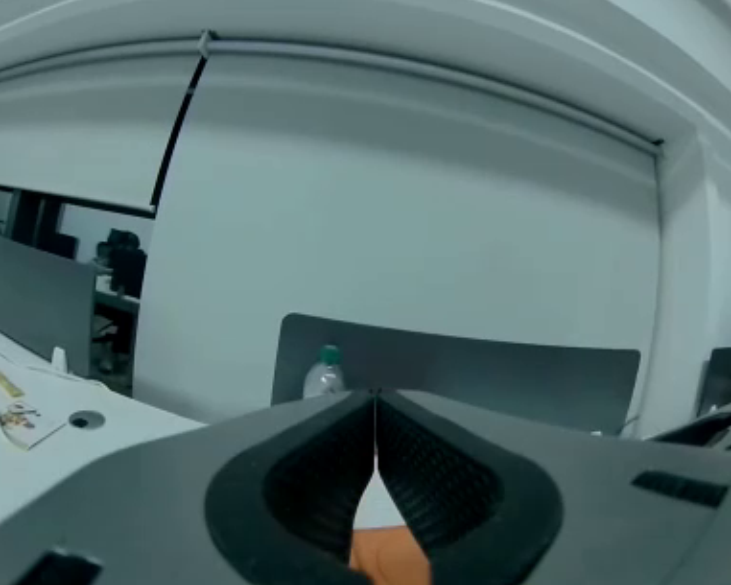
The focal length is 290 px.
direct distance point [377, 70]–point [614, 342] (centimeters)	124.3
direct distance point [173, 248]–point [279, 6] (centimeters)	80.1
direct distance point [588, 75]–point [534, 31] (centimeters)	24.6
sensor-to-point [279, 6] distance (centimeters)	59.3
point [588, 75] distance from viewpoint (centimeters)	62.7
point [173, 248] depth value (centimeters)	77.5
d_depth(point [614, 342], point [534, 31]) (centimeters)	28.6
